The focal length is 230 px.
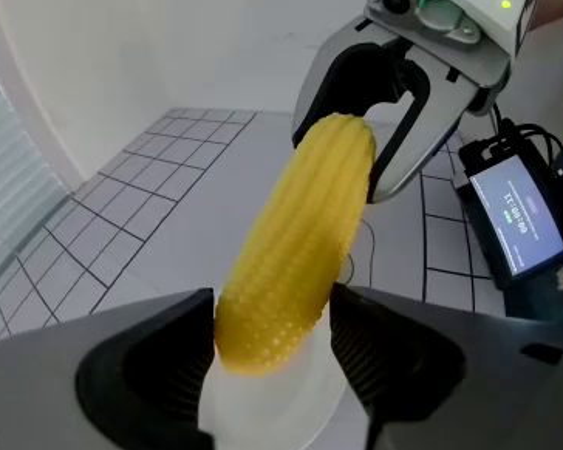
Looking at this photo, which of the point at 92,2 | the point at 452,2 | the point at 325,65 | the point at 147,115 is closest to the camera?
the point at 452,2

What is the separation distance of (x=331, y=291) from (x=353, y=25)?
6.91 inches

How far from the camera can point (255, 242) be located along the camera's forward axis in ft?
0.32

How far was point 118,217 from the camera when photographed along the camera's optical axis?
28.7 cm

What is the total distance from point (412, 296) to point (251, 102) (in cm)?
42.1

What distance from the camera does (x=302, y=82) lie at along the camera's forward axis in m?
0.36

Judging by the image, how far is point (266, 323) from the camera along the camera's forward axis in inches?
3.41

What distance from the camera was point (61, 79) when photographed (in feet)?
0.78

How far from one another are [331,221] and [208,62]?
1.465 ft

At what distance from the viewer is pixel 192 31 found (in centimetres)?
32.7

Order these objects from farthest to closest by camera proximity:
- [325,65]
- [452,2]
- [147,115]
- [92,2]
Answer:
[147,115] → [92,2] → [325,65] → [452,2]

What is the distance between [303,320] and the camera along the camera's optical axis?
9.4 cm

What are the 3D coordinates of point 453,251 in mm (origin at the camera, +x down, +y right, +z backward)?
(34, 180, -220)

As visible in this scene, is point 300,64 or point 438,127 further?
point 300,64

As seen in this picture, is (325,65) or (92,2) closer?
(325,65)

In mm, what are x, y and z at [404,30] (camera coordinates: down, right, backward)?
(-118, 81, -106)

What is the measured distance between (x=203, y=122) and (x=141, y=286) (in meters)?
0.34

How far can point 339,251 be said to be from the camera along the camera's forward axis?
0.346 feet

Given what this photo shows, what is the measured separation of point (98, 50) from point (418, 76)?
1.619 ft

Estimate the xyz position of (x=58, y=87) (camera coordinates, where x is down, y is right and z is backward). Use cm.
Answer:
(-20.5, -36.3, -23.8)

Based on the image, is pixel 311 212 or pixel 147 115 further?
pixel 147 115

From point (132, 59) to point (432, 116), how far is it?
52.7cm

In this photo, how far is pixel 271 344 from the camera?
87 millimetres
